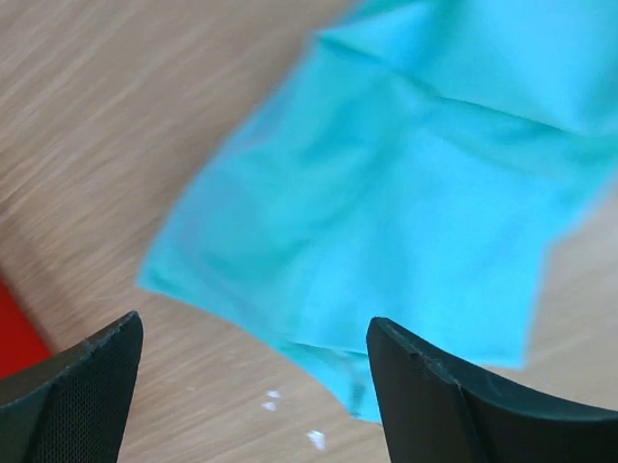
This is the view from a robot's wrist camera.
Looking through the camera, the cloth at [405, 183] is about 24.7 cm away.
To bring the tool in line with the cloth at [405, 183], nudge it right.
